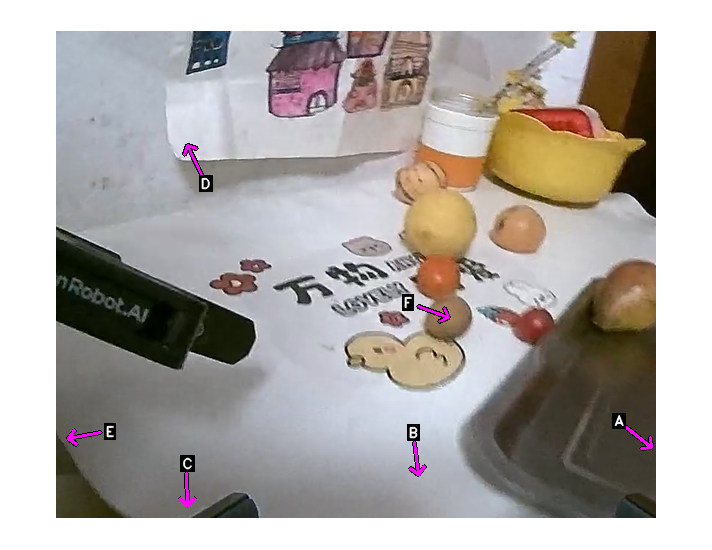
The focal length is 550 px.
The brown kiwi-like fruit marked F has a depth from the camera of 321 millimeters.
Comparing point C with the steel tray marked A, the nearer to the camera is point C.
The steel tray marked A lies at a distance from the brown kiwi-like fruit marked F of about 139 millimeters.
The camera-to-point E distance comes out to 216 millimeters.
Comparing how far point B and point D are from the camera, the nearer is point B.
